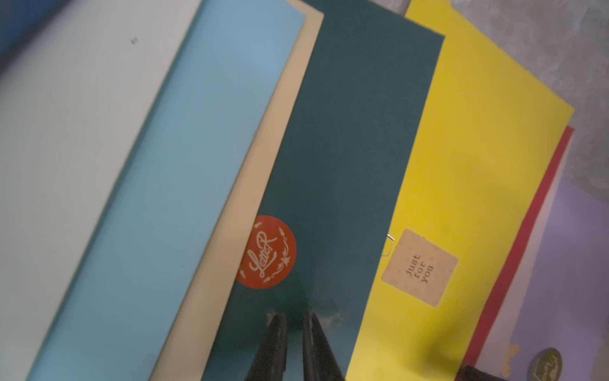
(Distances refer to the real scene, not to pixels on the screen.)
need distance the spot at column 289, row 343 to the spot at column 408, row 177 Answer: 91 mm
Distance, the spot at column 438, row 231 to the spot at column 140, row 218? Answer: 133 mm
What is the true 3D distance from the spot at column 392, row 86 to the spot at column 385, row 145? Answer: 26 mm
Is it the spot at column 385, row 145 or the spot at column 140, row 218 that's closer to the camera? Answer: The spot at column 140, row 218
